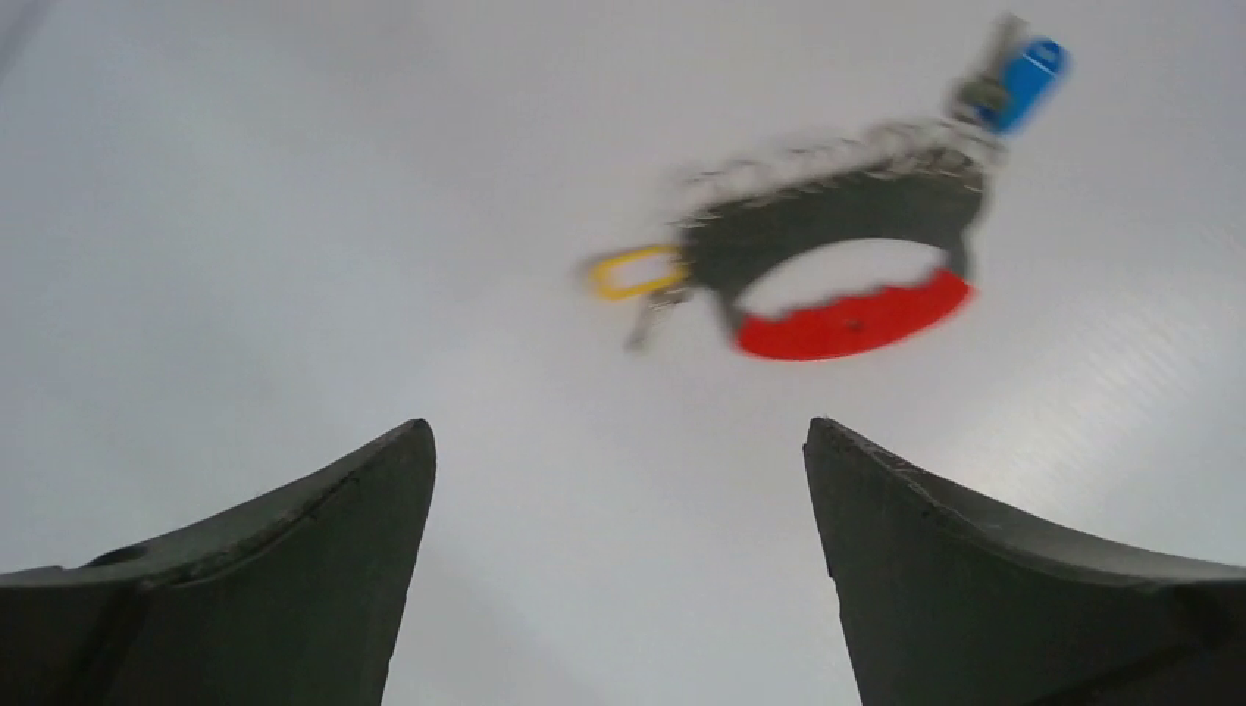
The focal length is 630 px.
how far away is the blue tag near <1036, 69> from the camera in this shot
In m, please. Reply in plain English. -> In this image, the depth of the blue tag near <1036, 69> is roughly 0.296 m.
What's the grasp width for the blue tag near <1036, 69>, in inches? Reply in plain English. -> In reality, the blue tag near <1036, 69> is 0.9 in wide.
